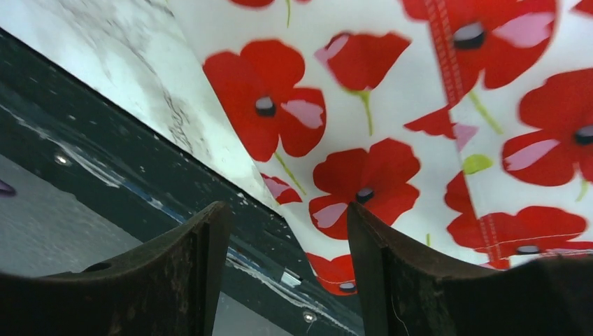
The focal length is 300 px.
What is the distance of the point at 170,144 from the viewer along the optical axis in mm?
204

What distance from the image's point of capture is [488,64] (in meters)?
0.12

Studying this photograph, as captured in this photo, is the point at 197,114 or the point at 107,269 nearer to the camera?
the point at 107,269

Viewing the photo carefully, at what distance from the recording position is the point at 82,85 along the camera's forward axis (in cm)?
19.7

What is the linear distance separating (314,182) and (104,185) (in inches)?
7.31

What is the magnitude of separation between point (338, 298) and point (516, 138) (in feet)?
0.57

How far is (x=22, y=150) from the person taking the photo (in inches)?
9.92

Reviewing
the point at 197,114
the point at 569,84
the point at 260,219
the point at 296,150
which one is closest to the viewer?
the point at 569,84

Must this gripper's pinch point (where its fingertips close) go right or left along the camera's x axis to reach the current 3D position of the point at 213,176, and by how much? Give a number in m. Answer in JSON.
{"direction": "left", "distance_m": 0.053}

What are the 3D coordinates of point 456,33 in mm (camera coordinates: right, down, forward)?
(59, -50, 111)

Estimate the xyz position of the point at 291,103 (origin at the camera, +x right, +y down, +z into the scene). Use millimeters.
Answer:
(-3, -30, 140)

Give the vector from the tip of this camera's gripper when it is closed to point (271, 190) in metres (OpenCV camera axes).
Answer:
(-0.010, -0.007, 0.027)

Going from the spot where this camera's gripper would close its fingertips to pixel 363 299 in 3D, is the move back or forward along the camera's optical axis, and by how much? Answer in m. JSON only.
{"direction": "back", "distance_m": 0.037}

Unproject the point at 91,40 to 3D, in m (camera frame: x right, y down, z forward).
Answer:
(-0.120, -0.075, 0.174)

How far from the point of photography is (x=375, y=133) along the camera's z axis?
14.2cm

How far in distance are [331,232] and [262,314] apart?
15.3cm

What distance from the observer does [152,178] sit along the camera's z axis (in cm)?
22.7

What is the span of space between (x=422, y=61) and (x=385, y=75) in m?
0.01

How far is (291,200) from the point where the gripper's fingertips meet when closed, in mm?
28

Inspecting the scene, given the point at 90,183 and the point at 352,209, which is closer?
the point at 352,209

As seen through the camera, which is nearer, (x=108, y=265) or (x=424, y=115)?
(x=108, y=265)

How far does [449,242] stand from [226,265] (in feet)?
0.58

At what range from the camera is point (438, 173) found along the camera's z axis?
0.493ft

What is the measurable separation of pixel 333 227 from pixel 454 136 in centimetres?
8.3

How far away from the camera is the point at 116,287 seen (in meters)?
0.06

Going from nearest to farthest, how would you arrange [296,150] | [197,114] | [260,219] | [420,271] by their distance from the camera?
[420,271] < [296,150] < [197,114] < [260,219]

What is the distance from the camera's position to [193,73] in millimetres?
166
